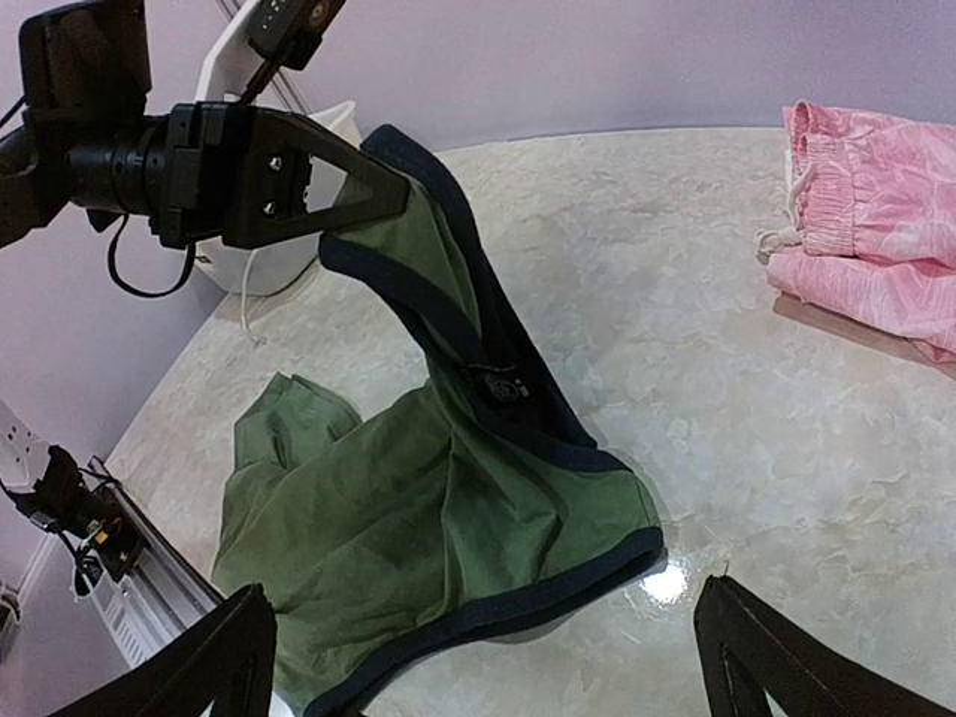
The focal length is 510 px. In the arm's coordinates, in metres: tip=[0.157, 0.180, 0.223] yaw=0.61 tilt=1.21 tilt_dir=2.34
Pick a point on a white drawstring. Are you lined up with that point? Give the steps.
White drawstring: pixel (771, 239)
Going straight down, the gripper lands at: (634, 686)
Offset right in the picture ≈ 0.188 m
Offset up in the picture ≈ 0.304 m
Picture right, in the arm's axes = (cos(yaw), sin(yaw)) = (cos(0.61), sin(0.61)) = (0.820, 0.573)
Picture up, in the arm's axes = (-sin(yaw), cos(yaw)) = (-0.573, 0.820)
Move = offset right × picture right + offset up × picture up = 0.188 × (0.820, 0.573) + 0.304 × (-0.573, 0.820) = (-0.020, 0.357) m
Goal = tip + move = (0.157, 0.180) + (-0.020, 0.357) = (0.137, 0.537) m
Length of the move = √((-0.020)² + 0.357²) = 0.358 m
Lined up (within 0.02 m)? 0.358 ≥ 0.02, so no
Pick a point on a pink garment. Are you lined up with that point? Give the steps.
Pink garment: pixel (874, 202)
Going straight down, the gripper lands at: (634, 686)
Offset right in the picture ≈ 0.274 m
Offset up in the picture ≈ 0.272 m
Picture right, in the arm's axes = (cos(yaw), sin(yaw)) = (cos(0.61), sin(0.61)) = (0.820, 0.573)
Picture up, in the arm's axes = (-sin(yaw), cos(yaw)) = (-0.573, 0.820)
Move = offset right × picture right + offset up × picture up = 0.274 × (0.820, 0.573) + 0.272 × (-0.573, 0.820) = (0.069, 0.380) m
Goal = tip + move = (0.157, 0.180) + (0.069, 0.380) = (0.226, 0.560) m
Length of the move = √(0.069² + 0.380²) = 0.386 m
Lined up (within 0.02 m)? 0.386 ≥ 0.02, so no
